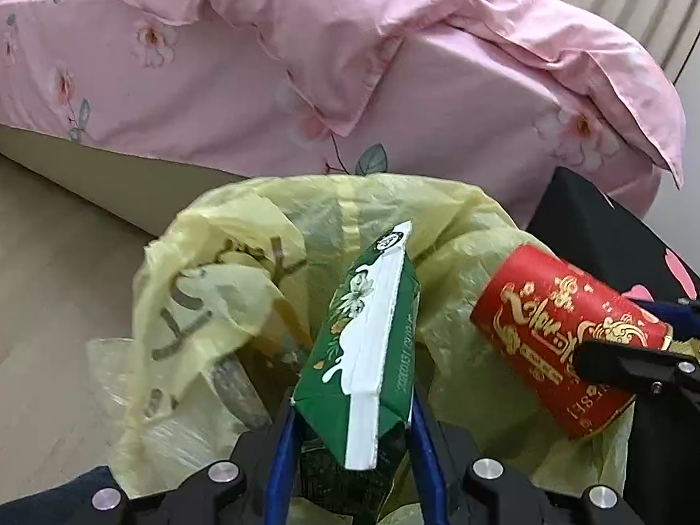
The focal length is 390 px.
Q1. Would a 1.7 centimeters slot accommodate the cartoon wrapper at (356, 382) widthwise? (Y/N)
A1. N.

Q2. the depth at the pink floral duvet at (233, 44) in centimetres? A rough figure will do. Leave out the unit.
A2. 42

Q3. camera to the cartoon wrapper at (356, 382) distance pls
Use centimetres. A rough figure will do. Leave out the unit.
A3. 9

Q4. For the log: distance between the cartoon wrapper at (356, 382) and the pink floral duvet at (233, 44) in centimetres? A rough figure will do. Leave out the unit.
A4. 52

